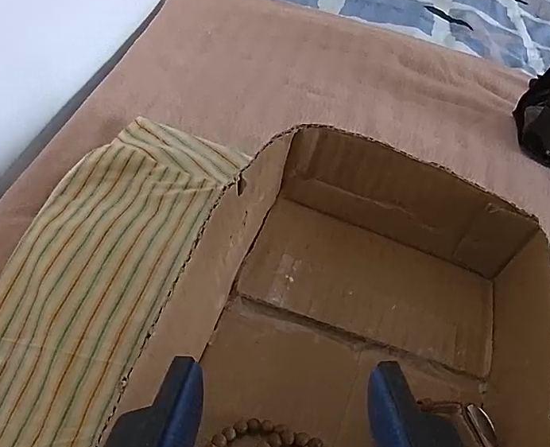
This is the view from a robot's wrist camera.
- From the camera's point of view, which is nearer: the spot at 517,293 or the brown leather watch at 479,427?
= brown leather watch at 479,427
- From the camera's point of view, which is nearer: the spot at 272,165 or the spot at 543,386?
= spot at 543,386
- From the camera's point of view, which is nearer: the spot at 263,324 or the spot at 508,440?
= spot at 508,440
